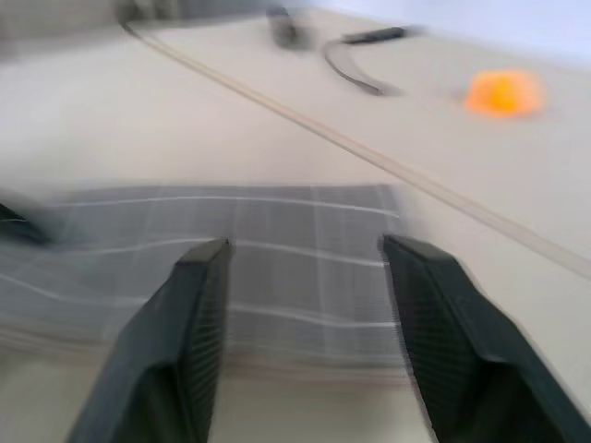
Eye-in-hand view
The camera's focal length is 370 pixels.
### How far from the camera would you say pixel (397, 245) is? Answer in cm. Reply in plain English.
In this image, the depth of pixel (397, 245) is roughly 8.8 centimeters.

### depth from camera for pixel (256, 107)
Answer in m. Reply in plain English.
Pixel (256, 107) sits 0.336 meters from the camera.

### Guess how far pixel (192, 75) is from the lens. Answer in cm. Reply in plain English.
Relative to the camera, pixel (192, 75) sits at a depth of 40.7 centimeters.

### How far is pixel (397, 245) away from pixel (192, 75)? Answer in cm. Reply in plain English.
The 3D distance between pixel (397, 245) and pixel (192, 75) comes to 38.6 centimeters.

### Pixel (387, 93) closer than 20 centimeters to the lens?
no

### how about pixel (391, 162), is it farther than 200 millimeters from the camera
yes

